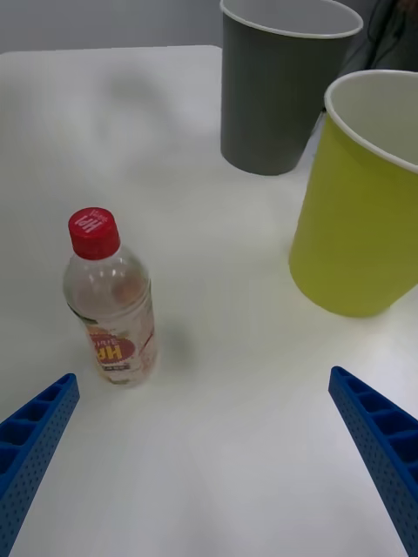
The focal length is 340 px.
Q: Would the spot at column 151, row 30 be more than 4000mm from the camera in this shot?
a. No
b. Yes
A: a
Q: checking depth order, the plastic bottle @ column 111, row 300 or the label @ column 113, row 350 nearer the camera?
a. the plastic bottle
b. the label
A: a
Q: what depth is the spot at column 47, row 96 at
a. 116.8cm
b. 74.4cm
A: b
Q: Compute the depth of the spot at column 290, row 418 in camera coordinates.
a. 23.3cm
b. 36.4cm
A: b
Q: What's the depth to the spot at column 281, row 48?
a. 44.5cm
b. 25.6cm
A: a
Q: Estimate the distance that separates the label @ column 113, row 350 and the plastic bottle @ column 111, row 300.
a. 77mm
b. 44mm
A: a
